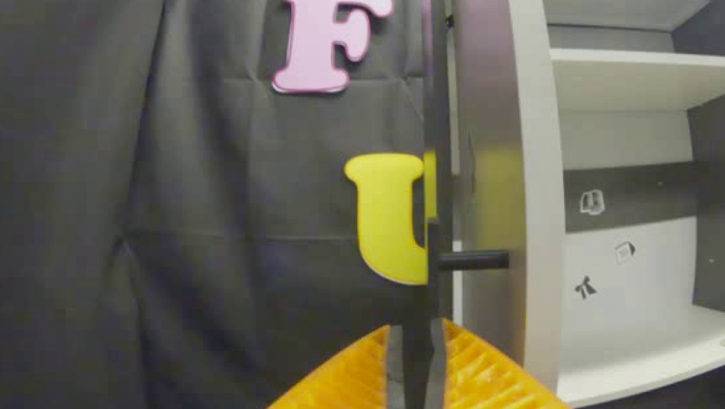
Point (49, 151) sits 0.50 metres from the camera.
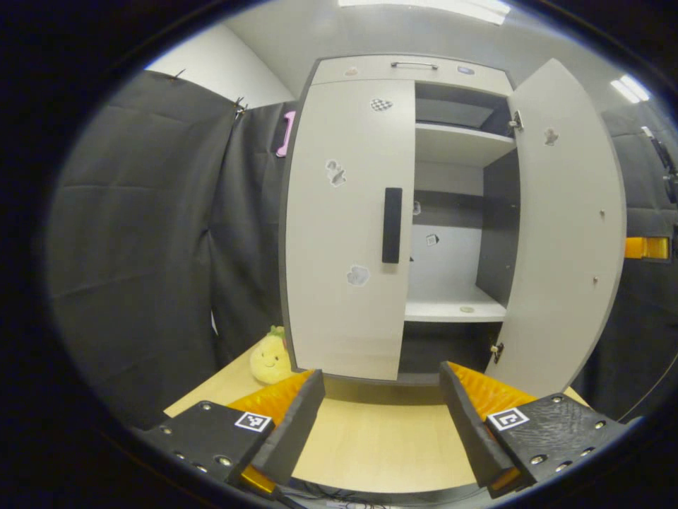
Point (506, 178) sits 0.42 metres from the camera.
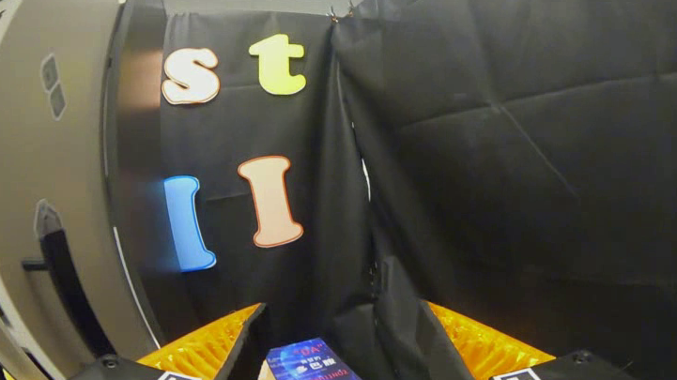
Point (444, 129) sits 0.64 metres from the camera.
